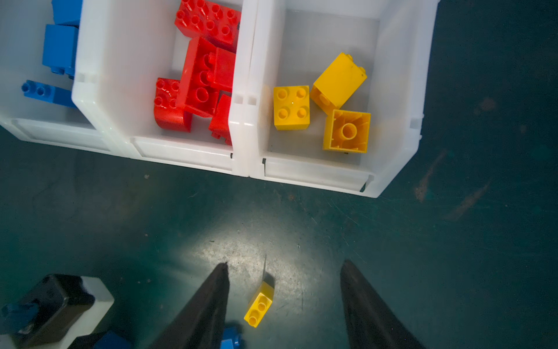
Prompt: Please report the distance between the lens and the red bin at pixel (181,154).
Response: 18.1 cm

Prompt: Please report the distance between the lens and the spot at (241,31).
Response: 13.8 cm

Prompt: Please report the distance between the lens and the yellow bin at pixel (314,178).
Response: 17.6 cm

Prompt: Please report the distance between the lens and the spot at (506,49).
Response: 20.2 cm

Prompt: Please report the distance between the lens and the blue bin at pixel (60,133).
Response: 18.8 cm

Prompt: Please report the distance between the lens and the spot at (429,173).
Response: 20.7 cm

